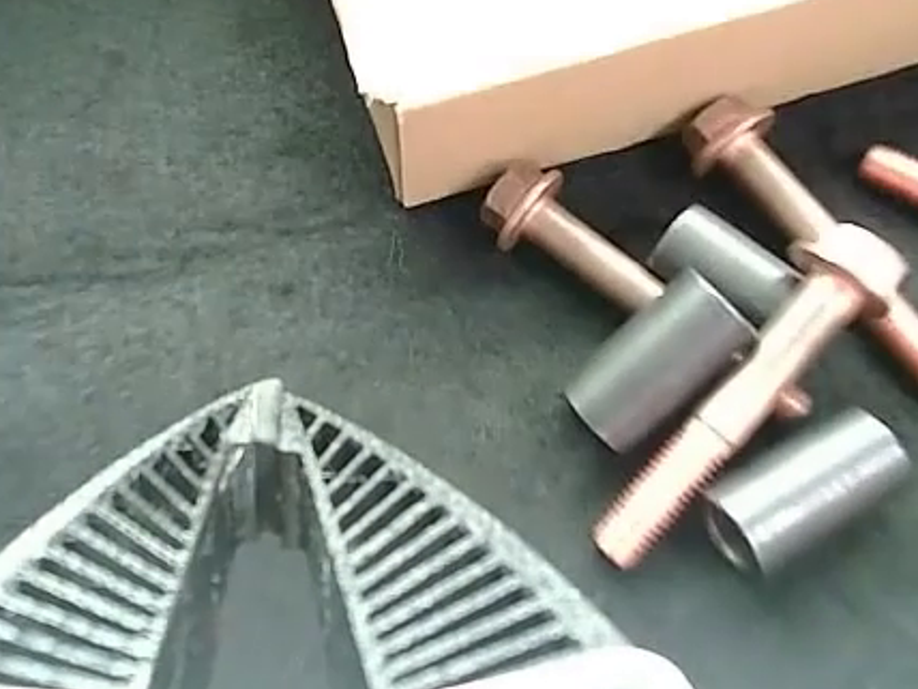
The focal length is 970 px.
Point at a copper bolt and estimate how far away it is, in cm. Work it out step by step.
Pixel: (856, 271)
Edges: (595, 526), (878, 238)
Apparent span = sqrt((878 - 595)**2 + (526 - 238)**2) = 404 px
Actual span ~ 8.5 cm
Depth = focal length * actual span / apparent span = 970 * 8.5 / 404 = 20.4 cm
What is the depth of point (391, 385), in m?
0.212
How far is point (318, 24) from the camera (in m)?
0.266
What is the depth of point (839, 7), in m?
0.211
